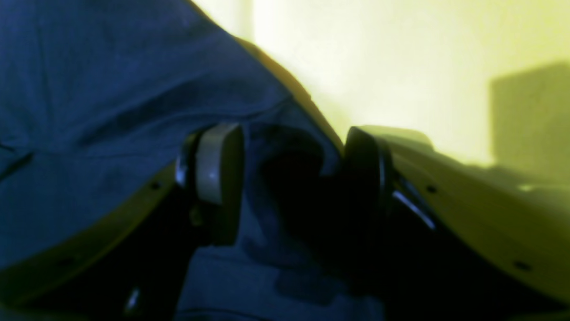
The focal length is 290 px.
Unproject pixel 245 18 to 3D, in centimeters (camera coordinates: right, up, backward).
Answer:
(-1.8, 6.3, -12.8)

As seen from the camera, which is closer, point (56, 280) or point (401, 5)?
point (56, 280)

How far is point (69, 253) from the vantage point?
5.8cm

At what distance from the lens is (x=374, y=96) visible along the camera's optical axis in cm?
11.4

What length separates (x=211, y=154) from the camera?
0.285 feet

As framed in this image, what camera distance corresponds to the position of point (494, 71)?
99mm

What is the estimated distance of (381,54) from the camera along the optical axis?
11.1 centimetres

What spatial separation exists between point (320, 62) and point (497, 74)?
6.4 centimetres

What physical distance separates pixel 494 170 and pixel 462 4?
60 millimetres

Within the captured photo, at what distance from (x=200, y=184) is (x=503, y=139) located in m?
0.105

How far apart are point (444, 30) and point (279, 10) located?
66mm

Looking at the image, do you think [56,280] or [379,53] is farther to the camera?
[379,53]

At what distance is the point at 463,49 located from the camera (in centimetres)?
10.1

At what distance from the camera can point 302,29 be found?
4.72 inches

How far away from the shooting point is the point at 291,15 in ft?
0.396

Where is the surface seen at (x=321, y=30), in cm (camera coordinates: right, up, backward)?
(1.5, 5.3, -11.8)

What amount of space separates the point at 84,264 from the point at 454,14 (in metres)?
0.130

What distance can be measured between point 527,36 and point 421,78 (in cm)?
3.5

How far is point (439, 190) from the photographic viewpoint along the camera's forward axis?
0.075 metres

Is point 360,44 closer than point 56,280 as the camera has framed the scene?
No

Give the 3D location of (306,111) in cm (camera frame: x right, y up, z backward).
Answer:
(0.9, 2.0, -11.6)
